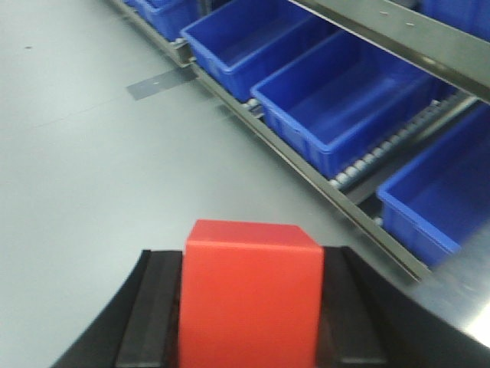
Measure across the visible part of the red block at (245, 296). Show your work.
Actual span ~ 3.5 cm
Opposite edges: (181, 293), (320, 301)
Span in pixels = sqrt((320 - 181)**2 + (301 - 293)**2) = 139 px
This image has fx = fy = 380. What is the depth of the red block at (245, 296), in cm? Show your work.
Depth = focal length * actual span / span in pixels = 380 * 3.5 / 139 = 9.6 cm
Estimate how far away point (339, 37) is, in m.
1.250
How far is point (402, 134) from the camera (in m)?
1.123
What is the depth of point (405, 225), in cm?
88.8
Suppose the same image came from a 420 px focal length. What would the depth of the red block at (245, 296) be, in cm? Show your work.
Depth = focal length * actual span / span in pixels = 420 * 3.5 / 139 = 10.6 cm
